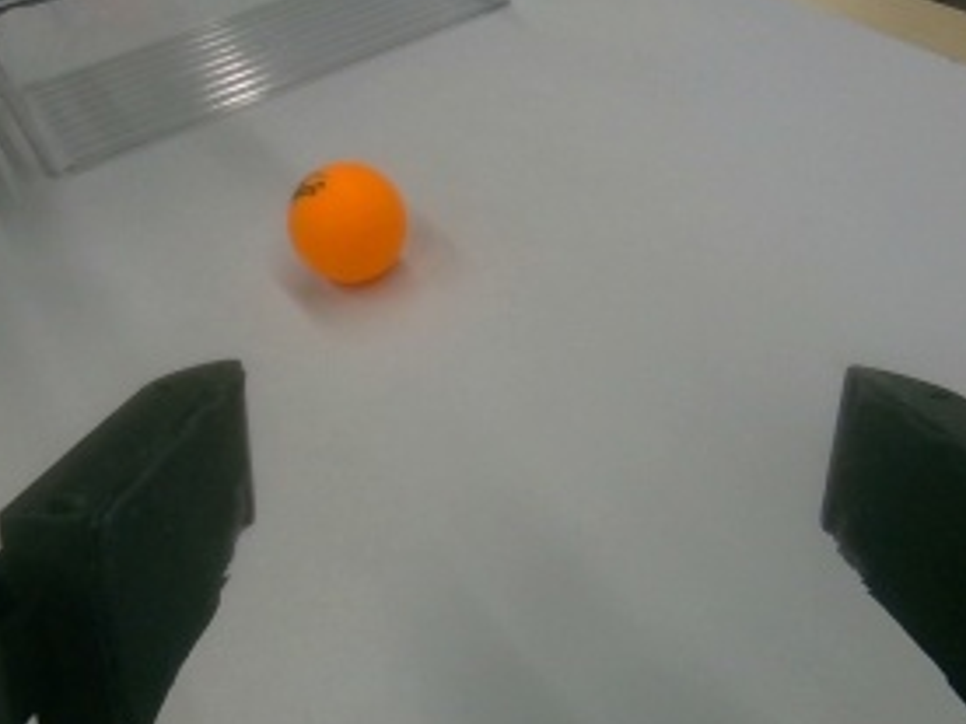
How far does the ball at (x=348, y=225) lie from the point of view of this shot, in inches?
9.6 inches
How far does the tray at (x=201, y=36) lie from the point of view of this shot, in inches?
15.8 inches
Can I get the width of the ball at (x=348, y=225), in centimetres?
3.9 centimetres
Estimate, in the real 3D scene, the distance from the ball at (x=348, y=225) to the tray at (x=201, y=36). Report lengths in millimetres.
226 millimetres
